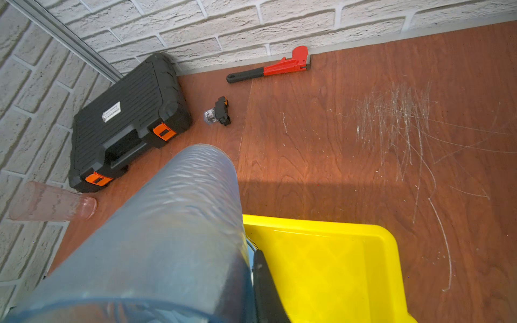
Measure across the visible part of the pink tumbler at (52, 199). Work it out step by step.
Real span ≈ 8.0 cm
Opposite edges: (52, 186), (52, 221)
Span in the image = 221 − 186 = 35 px
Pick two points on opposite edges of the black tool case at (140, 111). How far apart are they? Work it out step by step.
Real span ≈ 37.0 cm
Opposite edges: (70, 161), (180, 84)
Span in the image = √((180 − 70)² + (161 − 84)²) = 134 px
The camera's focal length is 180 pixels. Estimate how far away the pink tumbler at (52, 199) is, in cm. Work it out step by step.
Depth = focal length × real span / span in the image = 180 × 8.0 / 35 = 41.1 cm
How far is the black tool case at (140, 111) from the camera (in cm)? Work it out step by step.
Depth = focal length × real span / span in the image = 180 × 37.0 / 134 = 49.7 cm
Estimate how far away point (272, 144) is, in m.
0.41
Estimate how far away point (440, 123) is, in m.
0.31
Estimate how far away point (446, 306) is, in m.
0.24
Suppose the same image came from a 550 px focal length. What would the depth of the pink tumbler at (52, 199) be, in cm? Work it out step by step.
Depth = focal length × real span / span in the image = 550 × 8.0 / 35 = 125.7 cm
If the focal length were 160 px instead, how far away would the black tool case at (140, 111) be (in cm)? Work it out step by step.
Depth = focal length × real span / span in the image = 160 × 37.0 / 134 = 44.2 cm
